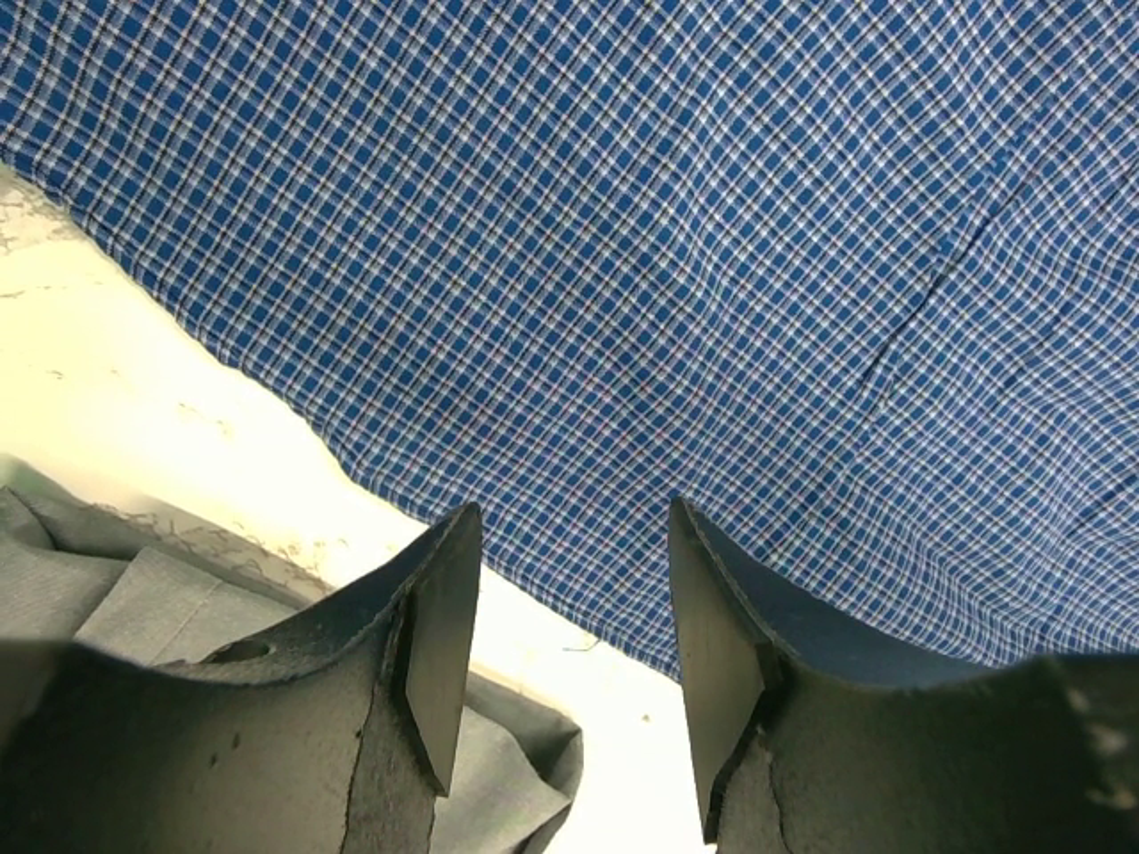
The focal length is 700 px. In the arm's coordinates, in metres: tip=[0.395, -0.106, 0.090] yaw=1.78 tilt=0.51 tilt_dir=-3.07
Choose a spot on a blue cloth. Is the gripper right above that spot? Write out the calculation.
Blue cloth: at (575, 265)
Spot straight below the gripper: (555, 400)
Offset right in the image: about 0.007 m
Offset up in the image: about 0.042 m
Image right, in the arm's axes = (cos(yaw), sin(yaw)) = (cos(1.78), sin(1.78)) = (-0.208, 0.978)
Image up, in the arm's axes = (-sin(yaw), cos(yaw)) = (-0.978, -0.208)
Move = offset right * image right + offset up * image up = 0.007 * (-0.208, 0.978) + 0.042 * (-0.978, -0.208) = (-0.043, -0.002) m
New position = tip + move = (0.395, -0.106) + (-0.043, -0.002) = (0.352, -0.108) m
Distance to move = sqrt((-0.043)^2 + (-0.002)^2) = 0.043 m
Lined up (within 0.02 m)? 0.043 >= 0.02, so no
